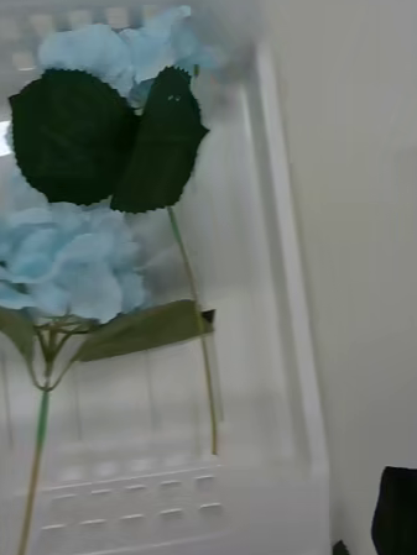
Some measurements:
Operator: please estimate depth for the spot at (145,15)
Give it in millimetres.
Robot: 314
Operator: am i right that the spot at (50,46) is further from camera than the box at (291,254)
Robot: no
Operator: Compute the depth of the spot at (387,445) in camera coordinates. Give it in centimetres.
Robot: 39.6
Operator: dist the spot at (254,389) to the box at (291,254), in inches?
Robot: 4.3
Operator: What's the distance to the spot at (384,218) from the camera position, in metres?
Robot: 0.401
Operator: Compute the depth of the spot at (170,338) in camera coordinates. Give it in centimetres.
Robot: 36.1
